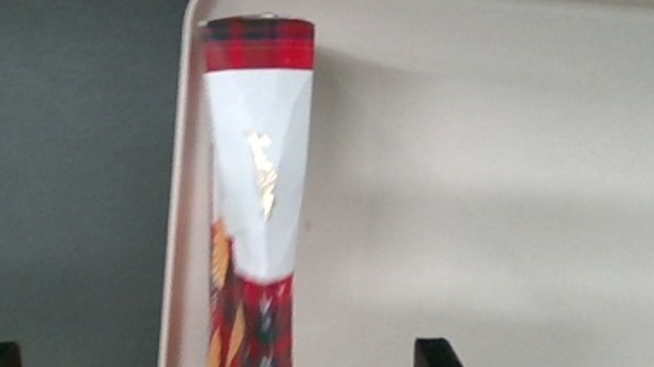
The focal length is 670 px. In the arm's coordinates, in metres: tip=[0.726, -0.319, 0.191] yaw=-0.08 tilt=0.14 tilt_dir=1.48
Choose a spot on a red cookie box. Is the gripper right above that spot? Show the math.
Red cookie box: at (258, 227)
Going straight down, the gripper lands at: (227, 274)
Offset right in the picture ≈ 0.011 m
Offset up in the picture ≈ 0.017 m
Picture right, in the arm's axes = (cos(yaw), sin(yaw)) = (cos(-0.08), sin(-0.08)) = (0.997, -0.080)
Picture up, in the arm's axes = (-sin(yaw), cos(yaw)) = (0.080, 0.997)
Move = offset right × picture right + offset up × picture up = 0.011 × (0.997, -0.080) + 0.017 × (0.080, 0.997) = (0.012, 0.016) m
Goal = tip + move = (0.726, -0.319) + (0.012, 0.016) = (0.738, -0.303) m
Distance to move = √(0.012² + 0.016²) = 0.02000 m
Lined up (within 0.02 m)? 0.02000 ≥ 0.02, so no
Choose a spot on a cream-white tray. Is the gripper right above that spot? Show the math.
Cream-white tray: at (535, 227)
Going straight down, the gripper lands at: (227, 274)
Offset right in the picture ≈ 0.151 m
Offset up in the picture ≈ -0.002 m
Picture right, in the arm's axes = (cos(yaw), sin(yaw)) = (cos(-0.08), sin(-0.08)) = (0.997, -0.080)
Picture up, in the arm's axes = (-sin(yaw), cos(yaw)) = (0.080, 0.997)
Move = offset right × picture right + offset up × picture up = 0.151 × (0.997, -0.080) + (-0.002) × (0.080, 0.997) = (0.150, -0.014) m
Goal = tip + move = (0.726, -0.319) + (0.150, -0.014) = (0.876, -0.333) m
Distance to move = √(0.150² + (-0.014)²) = 0.151 m
Lined up (within 0.02 m)? 0.151 ≥ 0.02, so no
